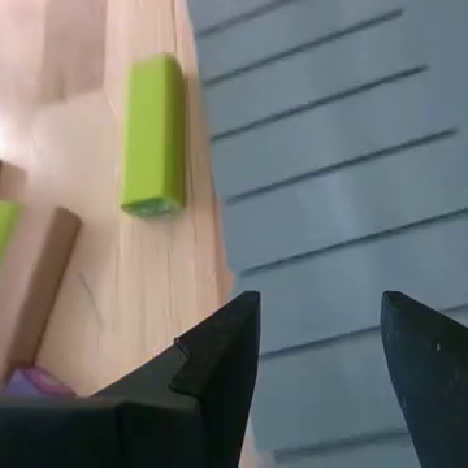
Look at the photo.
> Is the purple block at (33, 382) on the gripper's right or left side?
left
> Relative to my gripper, is the slotted grey divider at (451, 138) on the left or the right?
right
> From the wrist camera's point of view, how high or low is the purple block at (33, 382) relative to the gripper's aim (m)? No need to be exact.
0.06 m down
> With 0.08 m more along my pointing direction, would I still be short of the purple block at (33, 382)?
no
> How far forward, along the gripper's axis, is the slotted grey divider at (451, 138) from the tips of the jaws (m)? No need to be exact.
around 0.07 m
> Determine the vertical component, in the gripper camera image, of the slotted grey divider at (451, 138)'s offset from the gripper's pointing line. Answer in m. No need to be exact.
0.04 m up
